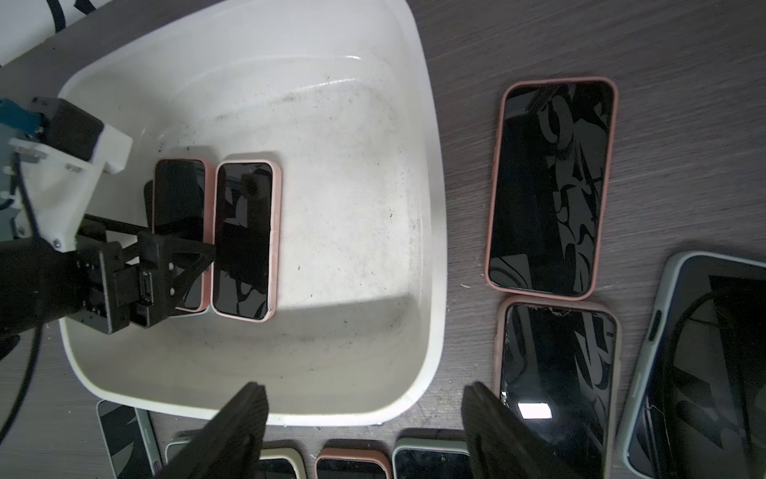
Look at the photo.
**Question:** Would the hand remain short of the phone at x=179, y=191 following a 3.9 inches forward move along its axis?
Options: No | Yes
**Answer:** Yes

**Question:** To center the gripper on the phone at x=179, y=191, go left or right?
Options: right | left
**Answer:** left

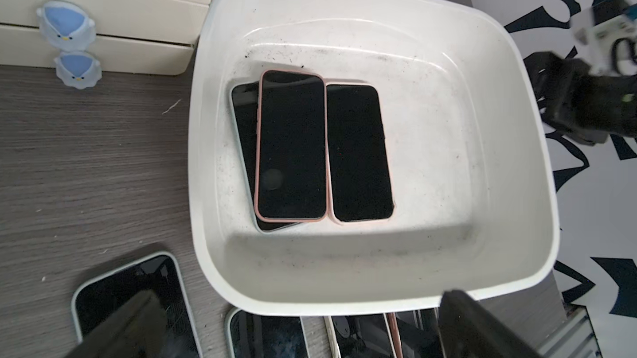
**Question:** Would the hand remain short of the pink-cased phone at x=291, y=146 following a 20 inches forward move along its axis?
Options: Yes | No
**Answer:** No

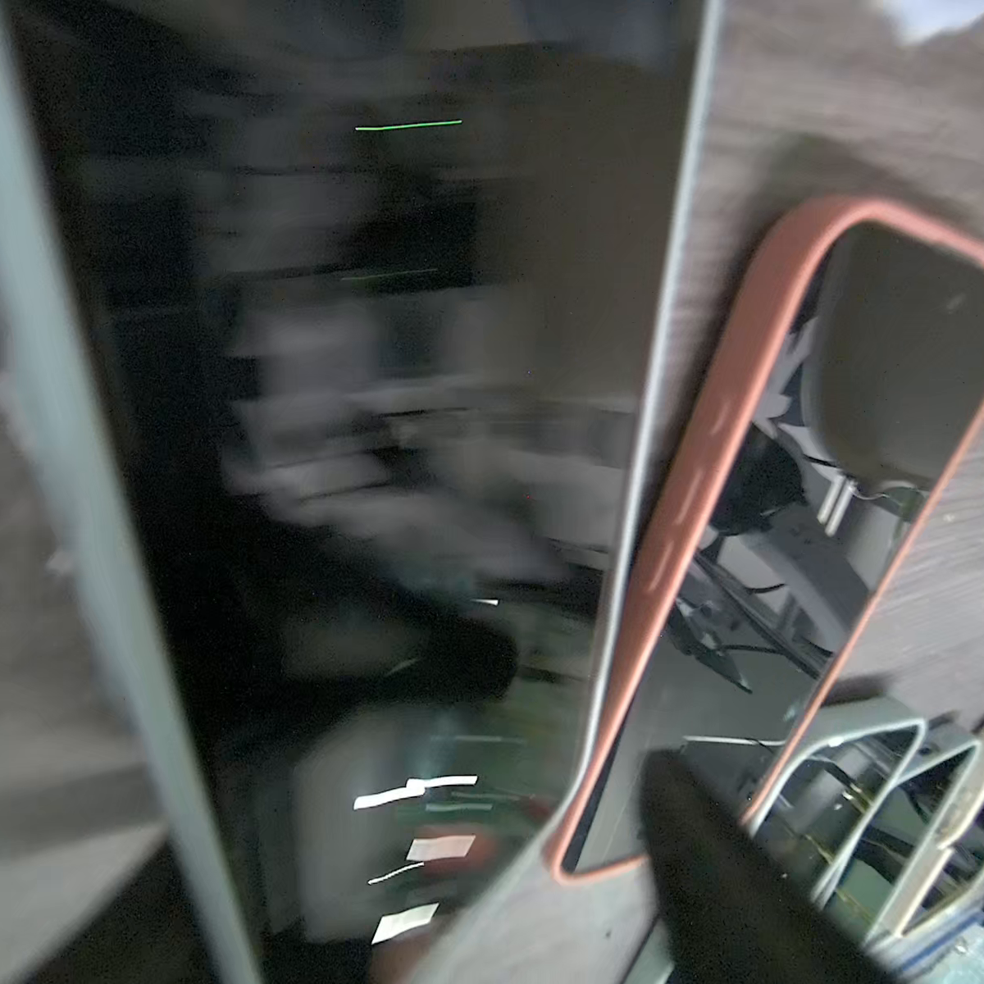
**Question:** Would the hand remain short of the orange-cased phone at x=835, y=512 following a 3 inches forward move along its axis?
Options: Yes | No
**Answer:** No

